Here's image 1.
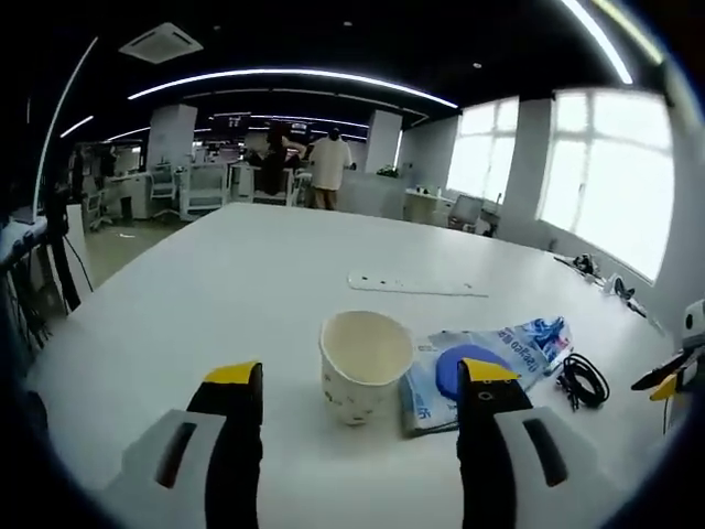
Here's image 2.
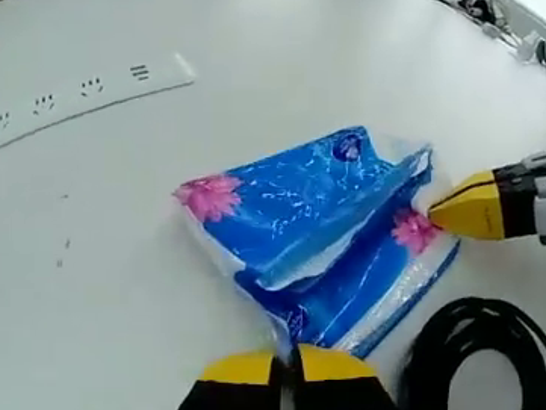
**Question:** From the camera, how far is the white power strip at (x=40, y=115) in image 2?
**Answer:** 0.18 m

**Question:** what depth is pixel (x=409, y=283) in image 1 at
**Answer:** 0.42 m

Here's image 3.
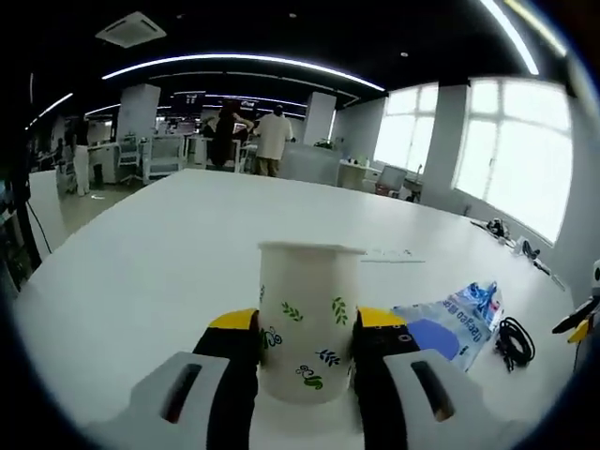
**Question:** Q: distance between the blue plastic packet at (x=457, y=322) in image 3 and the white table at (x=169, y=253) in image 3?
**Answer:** 0.42 m

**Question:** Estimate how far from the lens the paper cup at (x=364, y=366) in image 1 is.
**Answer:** 0.17 m

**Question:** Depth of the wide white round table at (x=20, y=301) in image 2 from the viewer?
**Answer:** 0.11 m

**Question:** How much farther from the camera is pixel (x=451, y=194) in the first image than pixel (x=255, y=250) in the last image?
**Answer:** 3.84 m

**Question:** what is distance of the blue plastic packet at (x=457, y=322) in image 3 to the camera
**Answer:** 0.19 m

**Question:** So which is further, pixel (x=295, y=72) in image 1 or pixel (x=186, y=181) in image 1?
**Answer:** pixel (x=295, y=72) in image 1

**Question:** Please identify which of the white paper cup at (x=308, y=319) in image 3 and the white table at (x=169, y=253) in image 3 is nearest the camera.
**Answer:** the white paper cup

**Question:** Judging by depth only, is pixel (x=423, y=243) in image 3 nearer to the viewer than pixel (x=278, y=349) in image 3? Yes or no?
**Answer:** no

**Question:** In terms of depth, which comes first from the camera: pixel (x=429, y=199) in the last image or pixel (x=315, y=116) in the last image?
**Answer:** pixel (x=429, y=199) in the last image

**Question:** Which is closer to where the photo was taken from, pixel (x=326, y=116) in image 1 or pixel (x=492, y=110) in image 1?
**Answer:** pixel (x=492, y=110) in image 1

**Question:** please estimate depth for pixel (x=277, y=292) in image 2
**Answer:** 0.12 m

